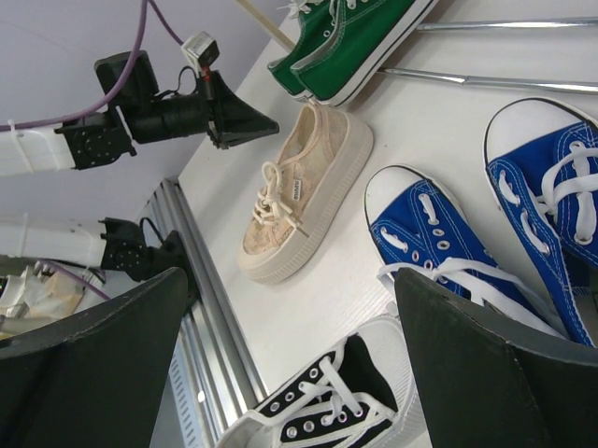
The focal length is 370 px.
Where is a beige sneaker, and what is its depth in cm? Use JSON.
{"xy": [327, 149], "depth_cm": 42.8}
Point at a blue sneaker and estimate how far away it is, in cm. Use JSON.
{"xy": [540, 147], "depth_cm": 28.0}
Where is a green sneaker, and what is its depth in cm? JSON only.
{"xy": [372, 27], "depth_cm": 43.6}
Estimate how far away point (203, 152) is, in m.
0.80
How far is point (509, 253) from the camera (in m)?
0.31
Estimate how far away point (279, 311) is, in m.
0.47
